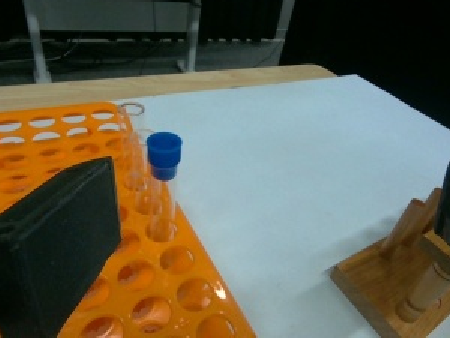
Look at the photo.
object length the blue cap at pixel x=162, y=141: 23 millimeters.
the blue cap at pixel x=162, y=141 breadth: 14 millimeters.
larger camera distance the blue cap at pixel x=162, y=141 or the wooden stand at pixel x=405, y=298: The wooden stand.
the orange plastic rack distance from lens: 161 millimeters.
